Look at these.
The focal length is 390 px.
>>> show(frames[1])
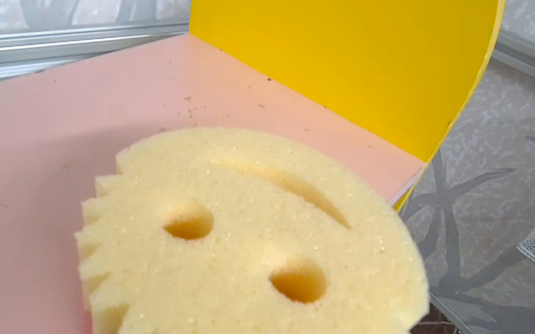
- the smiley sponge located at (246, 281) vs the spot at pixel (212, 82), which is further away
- In terms of distance to the camera, between the smiley sponge located at (246, 281) and the spot at pixel (212, 82) the larger belongs to the spot at pixel (212, 82).
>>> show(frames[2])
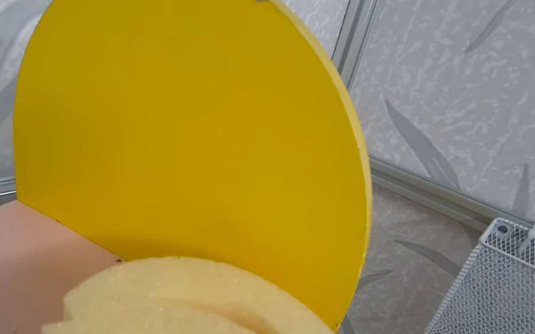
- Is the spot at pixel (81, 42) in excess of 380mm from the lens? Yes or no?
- no
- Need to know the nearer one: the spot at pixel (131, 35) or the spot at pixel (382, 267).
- When the spot at pixel (131, 35) and the spot at pixel (382, 267) are compared by distance to the camera, the closer is the spot at pixel (131, 35).
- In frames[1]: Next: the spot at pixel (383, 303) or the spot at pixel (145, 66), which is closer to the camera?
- Measured from the camera, the closer of the spot at pixel (383, 303) and the spot at pixel (145, 66) is the spot at pixel (383, 303).
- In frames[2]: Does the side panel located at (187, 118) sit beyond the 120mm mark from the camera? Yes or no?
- yes
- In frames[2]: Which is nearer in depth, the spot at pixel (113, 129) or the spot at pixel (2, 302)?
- Looking at the spot at pixel (113, 129) and the spot at pixel (2, 302), the camera sits closer to the spot at pixel (2, 302).
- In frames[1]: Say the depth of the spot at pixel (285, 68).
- The spot at pixel (285, 68) sits 288mm from the camera.
